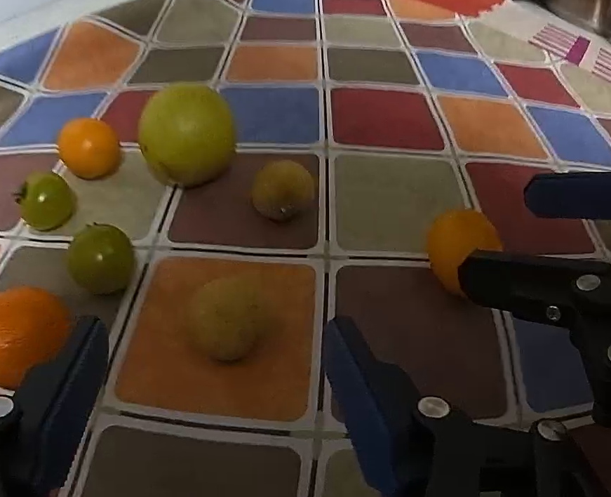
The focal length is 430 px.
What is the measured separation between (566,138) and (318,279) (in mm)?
221

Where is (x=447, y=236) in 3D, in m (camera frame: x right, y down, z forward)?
(0.056, -0.004, 0.162)

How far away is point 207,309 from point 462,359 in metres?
0.097

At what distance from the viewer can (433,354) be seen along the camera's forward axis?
15.6 cm

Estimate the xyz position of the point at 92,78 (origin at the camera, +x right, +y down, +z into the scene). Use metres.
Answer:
(-0.166, -0.136, 0.294)

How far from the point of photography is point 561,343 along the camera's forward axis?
15.9 cm

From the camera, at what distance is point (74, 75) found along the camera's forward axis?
0.290m

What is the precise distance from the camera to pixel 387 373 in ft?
0.303

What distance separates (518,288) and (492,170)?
0.441 feet

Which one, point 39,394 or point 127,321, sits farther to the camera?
point 127,321

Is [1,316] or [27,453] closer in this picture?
[27,453]

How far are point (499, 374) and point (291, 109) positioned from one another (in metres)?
0.195

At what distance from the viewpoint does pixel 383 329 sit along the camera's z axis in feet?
0.532

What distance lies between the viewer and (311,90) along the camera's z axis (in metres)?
0.279

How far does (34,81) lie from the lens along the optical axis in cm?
27.3

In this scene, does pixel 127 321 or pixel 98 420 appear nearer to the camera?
pixel 98 420

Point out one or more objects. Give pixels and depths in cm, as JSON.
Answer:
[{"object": "yellowish fruit", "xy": [227, 318], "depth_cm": 14.0}]

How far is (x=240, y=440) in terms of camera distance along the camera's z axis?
0.428ft
